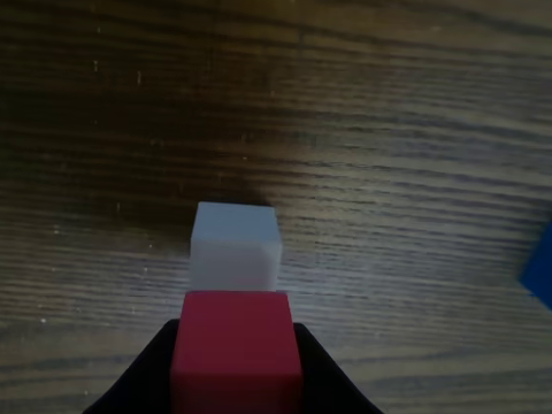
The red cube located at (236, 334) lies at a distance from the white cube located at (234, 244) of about 3cm.
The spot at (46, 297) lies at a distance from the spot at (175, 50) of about 10cm.
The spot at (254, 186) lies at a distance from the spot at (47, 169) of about 7cm.
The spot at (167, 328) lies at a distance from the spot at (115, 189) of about 5cm.
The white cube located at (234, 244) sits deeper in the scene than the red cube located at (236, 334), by 3cm.
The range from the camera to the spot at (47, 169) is 11cm.
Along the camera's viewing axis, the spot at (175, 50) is 10cm out.
